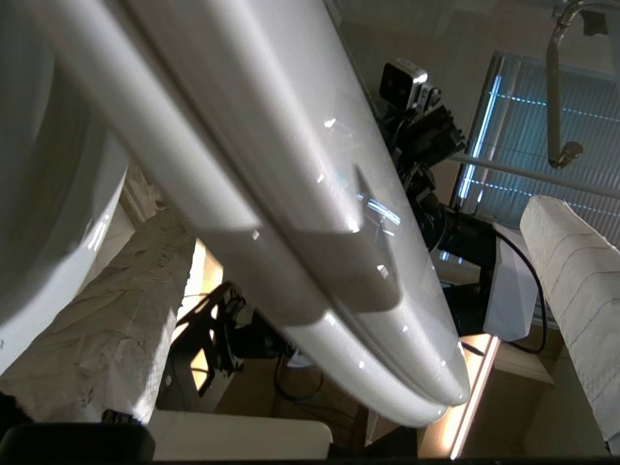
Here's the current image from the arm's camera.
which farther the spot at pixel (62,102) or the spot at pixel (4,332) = the spot at pixel (62,102)
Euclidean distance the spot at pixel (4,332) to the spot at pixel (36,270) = 5.9 cm
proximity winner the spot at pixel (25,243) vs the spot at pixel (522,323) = the spot at pixel (25,243)
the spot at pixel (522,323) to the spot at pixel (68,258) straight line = 48.9 cm
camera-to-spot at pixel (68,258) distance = 36.8 cm
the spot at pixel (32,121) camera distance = 38.0 cm
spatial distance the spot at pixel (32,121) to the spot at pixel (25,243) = 11.1 cm
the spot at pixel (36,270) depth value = 35.5 cm
